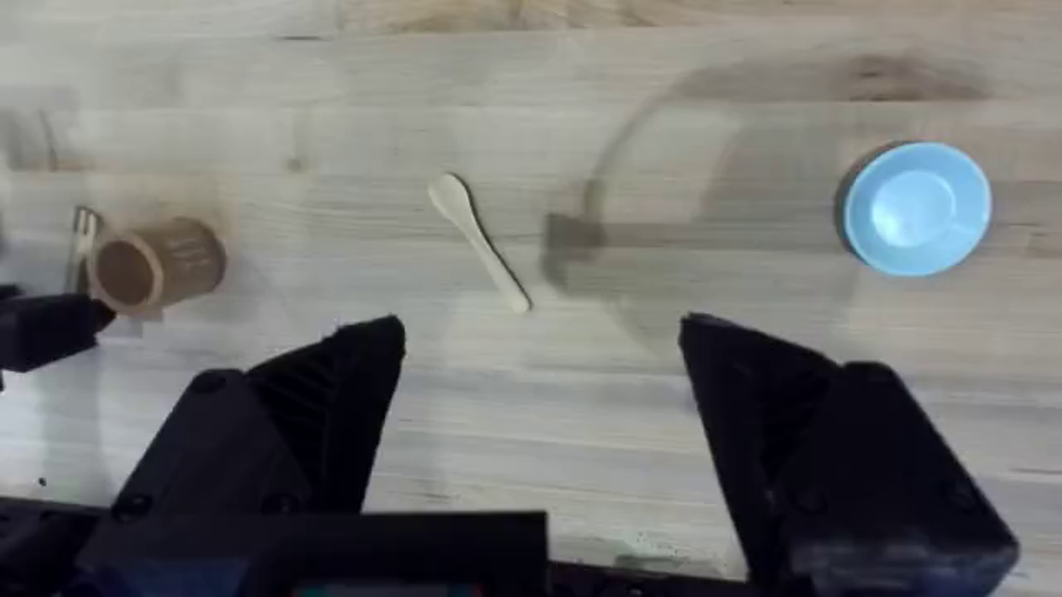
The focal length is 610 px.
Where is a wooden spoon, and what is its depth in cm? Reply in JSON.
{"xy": [448, 191], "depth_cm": 41.2}
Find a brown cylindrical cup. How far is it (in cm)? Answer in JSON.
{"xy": [156, 264], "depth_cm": 40.1}
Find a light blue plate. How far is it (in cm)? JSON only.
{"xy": [920, 191], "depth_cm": 36.3}
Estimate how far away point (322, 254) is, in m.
0.44
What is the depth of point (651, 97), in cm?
38.2
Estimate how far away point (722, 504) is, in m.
0.43
